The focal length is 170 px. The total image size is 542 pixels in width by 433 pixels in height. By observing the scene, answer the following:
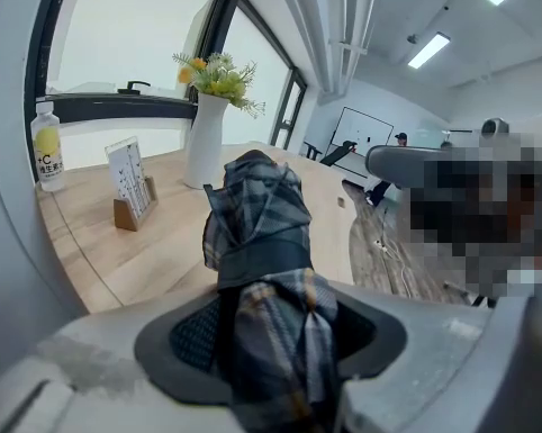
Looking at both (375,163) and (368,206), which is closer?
(375,163)

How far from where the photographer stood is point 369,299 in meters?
0.08

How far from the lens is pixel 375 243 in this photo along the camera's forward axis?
180.3 cm

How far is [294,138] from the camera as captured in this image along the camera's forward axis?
9.646 ft

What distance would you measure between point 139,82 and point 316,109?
3.31m

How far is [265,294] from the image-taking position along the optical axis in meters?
0.08

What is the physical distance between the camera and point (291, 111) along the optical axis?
8.237 feet

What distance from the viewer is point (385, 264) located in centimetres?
151.5

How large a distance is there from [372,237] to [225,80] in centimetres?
216.3

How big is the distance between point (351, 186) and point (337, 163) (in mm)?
576

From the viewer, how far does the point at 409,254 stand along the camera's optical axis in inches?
71.33

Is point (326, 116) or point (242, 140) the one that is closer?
point (242, 140)

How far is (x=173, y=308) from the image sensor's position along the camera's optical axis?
0.07 meters

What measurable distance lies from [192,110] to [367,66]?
3.53 meters

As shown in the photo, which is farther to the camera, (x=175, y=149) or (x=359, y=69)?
(x=359, y=69)

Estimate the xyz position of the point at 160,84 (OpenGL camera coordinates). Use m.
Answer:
(-0.584, 0.680, -0.632)

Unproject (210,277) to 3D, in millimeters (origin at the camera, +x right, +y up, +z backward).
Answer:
(-87, -91, -238)

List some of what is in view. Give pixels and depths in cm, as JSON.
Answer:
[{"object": "umbrella", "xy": [256, 218], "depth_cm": 9.5}]
